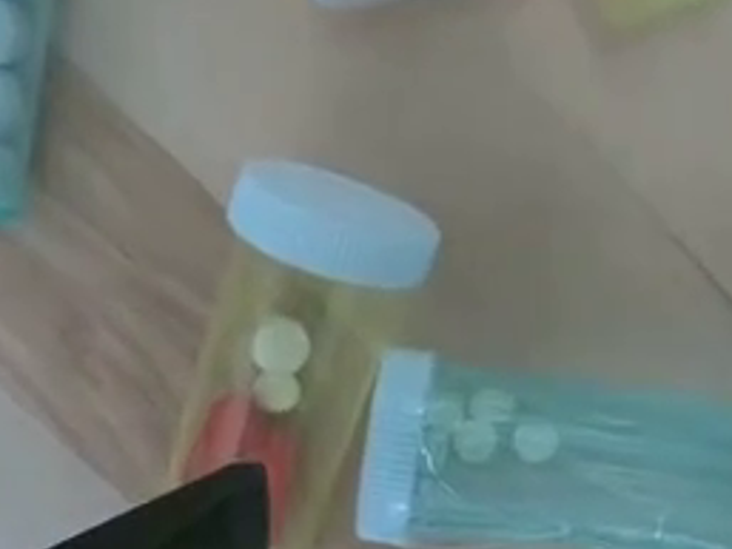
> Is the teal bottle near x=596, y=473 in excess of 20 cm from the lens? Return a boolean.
False
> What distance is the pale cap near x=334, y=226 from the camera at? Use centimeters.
Its depth is about 11.2 cm.
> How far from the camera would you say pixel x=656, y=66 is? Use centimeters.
Pixel x=656, y=66 sits about 12.4 cm away.
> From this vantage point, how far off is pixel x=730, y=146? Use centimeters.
The depth is 12.4 cm.
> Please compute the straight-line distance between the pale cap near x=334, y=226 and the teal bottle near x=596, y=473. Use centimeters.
About 4.9 cm.
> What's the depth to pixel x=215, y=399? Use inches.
Depth: 5.7 in.
